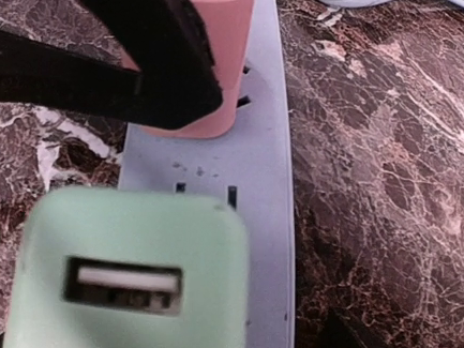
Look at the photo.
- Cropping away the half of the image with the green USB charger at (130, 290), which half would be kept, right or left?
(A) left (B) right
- B
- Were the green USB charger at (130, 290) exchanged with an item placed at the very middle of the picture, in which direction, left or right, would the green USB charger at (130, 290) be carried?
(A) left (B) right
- B
